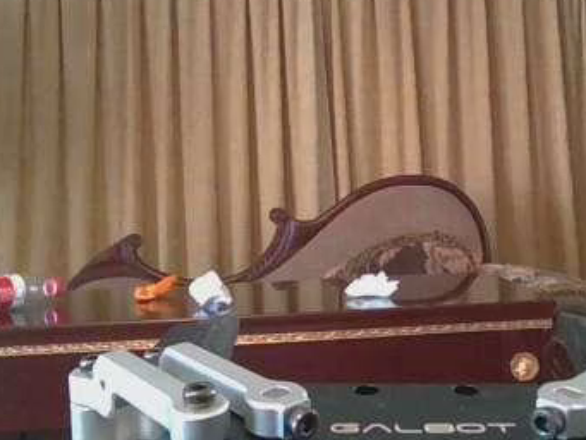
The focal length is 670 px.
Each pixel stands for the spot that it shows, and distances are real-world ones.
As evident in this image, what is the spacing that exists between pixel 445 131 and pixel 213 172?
111.0cm

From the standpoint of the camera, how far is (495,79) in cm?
314.8

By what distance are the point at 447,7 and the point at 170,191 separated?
1.584 metres

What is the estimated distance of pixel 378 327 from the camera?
100.9 centimetres

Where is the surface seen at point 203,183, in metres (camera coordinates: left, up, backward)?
(0.401, 0.175, -3.160)

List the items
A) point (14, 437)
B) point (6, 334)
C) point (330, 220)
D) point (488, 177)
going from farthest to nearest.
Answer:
point (488, 177) → point (330, 220) → point (14, 437) → point (6, 334)

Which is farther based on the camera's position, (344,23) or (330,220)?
(344,23)

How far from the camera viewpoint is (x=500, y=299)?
1.027 meters

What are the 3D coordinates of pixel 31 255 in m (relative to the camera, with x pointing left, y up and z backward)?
(1.173, -0.153, -3.217)

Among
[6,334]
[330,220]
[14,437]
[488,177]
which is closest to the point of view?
[6,334]

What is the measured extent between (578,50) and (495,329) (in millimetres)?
2591

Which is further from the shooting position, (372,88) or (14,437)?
(372,88)

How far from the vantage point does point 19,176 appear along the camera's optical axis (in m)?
3.208

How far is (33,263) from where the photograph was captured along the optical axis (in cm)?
321.2

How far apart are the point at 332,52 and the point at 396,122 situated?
45.3cm

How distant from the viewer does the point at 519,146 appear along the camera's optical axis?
3.130m

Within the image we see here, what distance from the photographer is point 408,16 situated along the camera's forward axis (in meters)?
3.146

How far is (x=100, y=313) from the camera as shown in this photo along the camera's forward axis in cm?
112.4

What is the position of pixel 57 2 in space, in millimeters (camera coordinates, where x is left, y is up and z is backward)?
(1088, 1017, -3196)

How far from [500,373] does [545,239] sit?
2305 mm

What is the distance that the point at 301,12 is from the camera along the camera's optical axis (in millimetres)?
3108

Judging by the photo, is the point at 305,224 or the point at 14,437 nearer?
the point at 14,437

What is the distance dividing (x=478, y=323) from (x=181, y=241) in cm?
232.0
